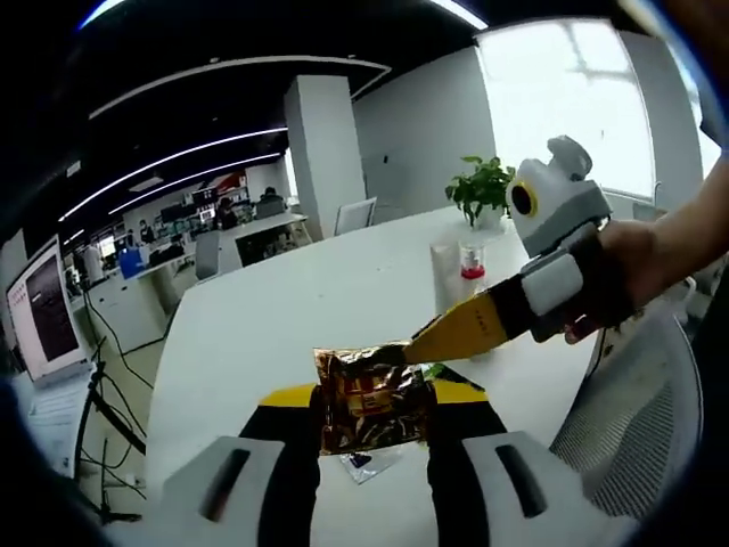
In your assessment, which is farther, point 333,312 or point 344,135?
point 344,135

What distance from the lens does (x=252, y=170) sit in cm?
541.5

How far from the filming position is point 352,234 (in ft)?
4.107

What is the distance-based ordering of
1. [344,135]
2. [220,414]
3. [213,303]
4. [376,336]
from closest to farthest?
[220,414] < [376,336] < [213,303] < [344,135]

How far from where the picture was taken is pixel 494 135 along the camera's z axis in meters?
2.021

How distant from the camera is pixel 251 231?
7.483ft

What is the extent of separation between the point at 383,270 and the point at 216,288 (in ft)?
2.181

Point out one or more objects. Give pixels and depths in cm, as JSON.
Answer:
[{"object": "white table", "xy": [285, 308], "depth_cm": 60.6}, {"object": "crinkled gold foil sachet", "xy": [371, 398], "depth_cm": 11.0}, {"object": "red cap", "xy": [473, 272], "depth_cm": 34.3}, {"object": "potted plant", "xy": [483, 188], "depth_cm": 90.4}]

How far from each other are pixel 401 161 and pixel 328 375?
3517mm

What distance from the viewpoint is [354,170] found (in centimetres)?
298.4

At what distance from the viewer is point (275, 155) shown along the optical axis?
550.6cm

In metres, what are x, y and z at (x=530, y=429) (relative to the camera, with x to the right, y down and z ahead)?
(0.199, 0.194, 0.201)

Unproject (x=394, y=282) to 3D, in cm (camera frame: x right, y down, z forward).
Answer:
(6.6, 2.6, 65.0)

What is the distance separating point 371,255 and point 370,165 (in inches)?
130.68

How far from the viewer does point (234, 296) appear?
0.730 meters

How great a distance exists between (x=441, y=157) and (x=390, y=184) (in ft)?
3.428

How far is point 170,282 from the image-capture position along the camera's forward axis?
2188mm

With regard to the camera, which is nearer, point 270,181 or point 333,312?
point 333,312
